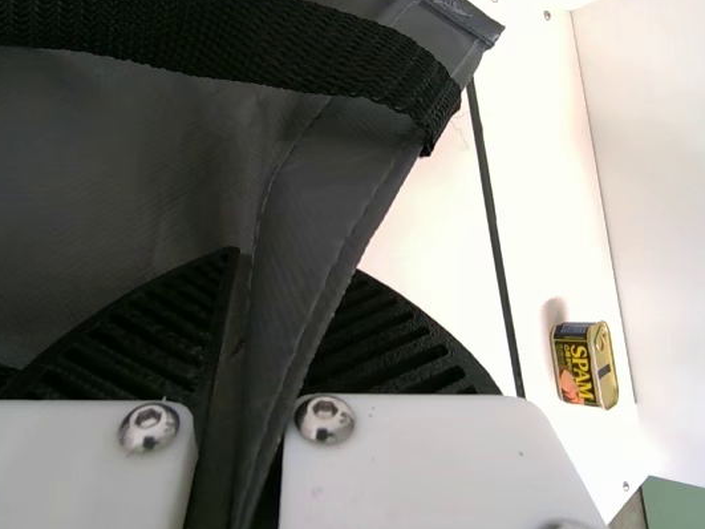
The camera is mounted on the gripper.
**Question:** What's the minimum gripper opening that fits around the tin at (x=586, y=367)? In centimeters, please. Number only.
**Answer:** 6.9

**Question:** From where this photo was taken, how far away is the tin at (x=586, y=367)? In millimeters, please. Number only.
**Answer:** 588

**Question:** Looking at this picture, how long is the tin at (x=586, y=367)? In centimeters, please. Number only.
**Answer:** 9.6

